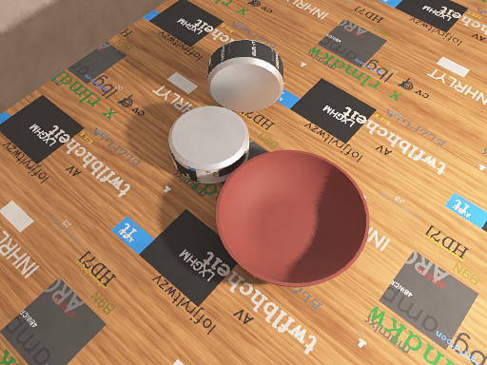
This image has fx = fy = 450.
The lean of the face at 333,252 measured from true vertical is 55°.
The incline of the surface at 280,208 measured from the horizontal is 0°.
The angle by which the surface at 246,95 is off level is 90°.
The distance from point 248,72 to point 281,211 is 6 in.
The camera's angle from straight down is 31°.
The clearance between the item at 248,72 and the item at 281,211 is 3 in.
